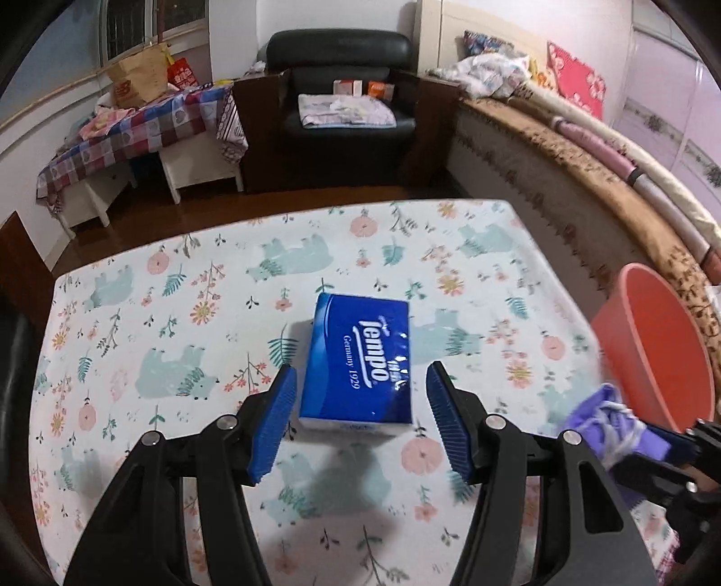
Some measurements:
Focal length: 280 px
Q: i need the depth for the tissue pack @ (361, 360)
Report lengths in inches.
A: 5.2 in
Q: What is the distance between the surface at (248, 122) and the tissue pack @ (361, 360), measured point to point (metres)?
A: 1.088 m
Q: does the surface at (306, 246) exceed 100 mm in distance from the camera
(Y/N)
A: Y
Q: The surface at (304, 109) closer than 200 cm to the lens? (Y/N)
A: Y
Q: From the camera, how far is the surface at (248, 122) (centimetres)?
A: 84.4 cm
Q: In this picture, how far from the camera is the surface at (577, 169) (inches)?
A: 19.5 in
